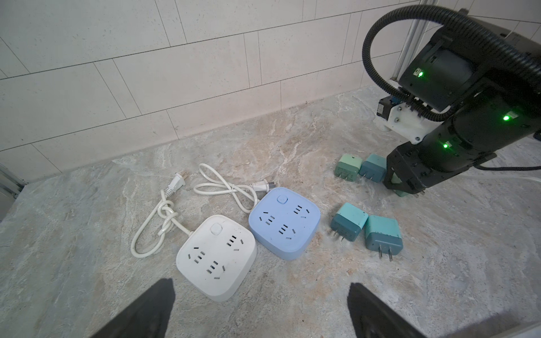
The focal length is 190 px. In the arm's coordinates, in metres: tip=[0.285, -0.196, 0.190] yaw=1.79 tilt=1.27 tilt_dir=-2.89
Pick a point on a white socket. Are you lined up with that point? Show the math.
White socket: pixel (216, 254)
Going straight down, the gripper lands: below the image
Gap right in the image ≈ -0.073 m
Gap up in the image ≈ 0.094 m
Image right, in the arm's axes = (cos(yaw), sin(yaw)) = (cos(1.79), sin(1.79)) = (-0.217, 0.976)
Image up, in the arm's axes = (-sin(yaw), cos(yaw)) = (-0.976, -0.217)
Move = gap right · image right + gap up · image up = -0.073 · (-0.217, 0.976) + 0.094 · (-0.976, -0.217) = (-0.076, -0.092) m
Goal = tip + move = (0.285, -0.196) + (-0.076, -0.092) = (0.209, -0.288) m
Distance to move = √((-0.076)² + (-0.092)²) = 0.119 m
Lined up (within 0.02 m)? 0.119 ≥ 0.02, so no
